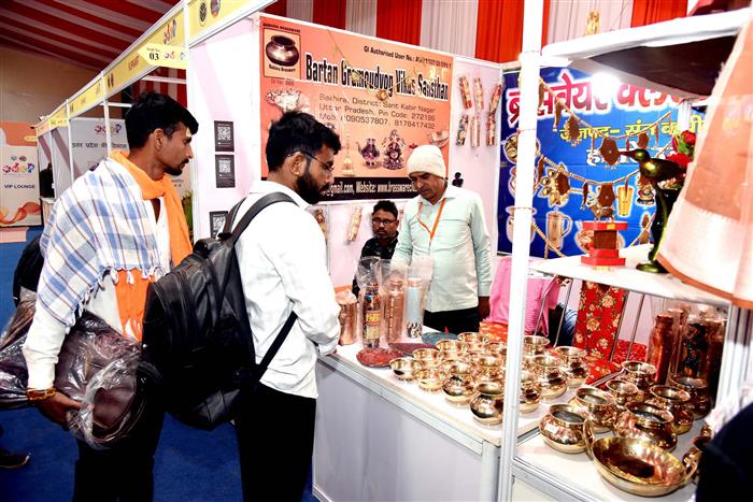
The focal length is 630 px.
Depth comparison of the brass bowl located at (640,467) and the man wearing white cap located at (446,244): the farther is the man wearing white cap.
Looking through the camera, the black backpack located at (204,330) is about 4.3 ft away.
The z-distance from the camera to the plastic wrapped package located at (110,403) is 4.6 ft.
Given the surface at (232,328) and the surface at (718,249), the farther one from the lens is the surface at (232,328).
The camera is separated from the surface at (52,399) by 4.6 ft.
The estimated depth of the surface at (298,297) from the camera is 4.4 ft.
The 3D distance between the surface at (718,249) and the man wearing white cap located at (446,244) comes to 5.0 ft.
